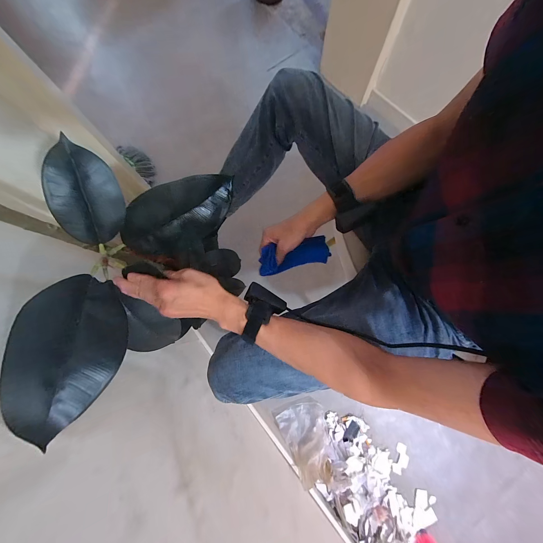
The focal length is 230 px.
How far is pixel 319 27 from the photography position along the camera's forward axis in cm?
128.9

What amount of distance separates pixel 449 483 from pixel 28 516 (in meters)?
1.183

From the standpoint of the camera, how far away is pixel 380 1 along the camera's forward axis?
113.2 centimetres

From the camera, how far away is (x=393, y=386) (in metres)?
0.259

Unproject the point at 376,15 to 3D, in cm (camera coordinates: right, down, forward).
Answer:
(54.4, -132.0, 117.8)

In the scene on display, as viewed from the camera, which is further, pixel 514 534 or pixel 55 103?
pixel 514 534

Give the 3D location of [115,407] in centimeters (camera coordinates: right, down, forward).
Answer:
(-23.7, 20.5, 34.5)

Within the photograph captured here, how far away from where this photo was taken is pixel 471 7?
3.061ft

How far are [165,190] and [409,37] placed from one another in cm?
132.9

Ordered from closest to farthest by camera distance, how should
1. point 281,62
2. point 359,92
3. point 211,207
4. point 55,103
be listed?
point 211,207 → point 55,103 → point 281,62 → point 359,92

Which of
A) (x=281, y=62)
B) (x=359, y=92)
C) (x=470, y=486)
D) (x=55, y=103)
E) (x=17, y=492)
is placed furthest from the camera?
(x=359, y=92)

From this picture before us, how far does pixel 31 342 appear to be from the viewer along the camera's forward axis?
257 mm

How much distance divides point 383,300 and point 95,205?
0.459 metres

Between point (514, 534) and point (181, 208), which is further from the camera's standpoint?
point (514, 534)

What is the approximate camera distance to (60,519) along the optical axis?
216 mm

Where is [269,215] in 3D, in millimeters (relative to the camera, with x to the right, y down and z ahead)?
(-11, -262, 1071)

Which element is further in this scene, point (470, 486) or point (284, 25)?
point (284, 25)

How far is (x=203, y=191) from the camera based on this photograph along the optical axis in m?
0.350

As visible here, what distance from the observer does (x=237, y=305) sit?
0.333 metres

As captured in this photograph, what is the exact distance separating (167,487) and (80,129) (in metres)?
0.682

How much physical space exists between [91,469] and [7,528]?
3.26 inches

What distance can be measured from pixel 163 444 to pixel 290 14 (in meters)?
2.036

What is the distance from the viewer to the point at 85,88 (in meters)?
1.330
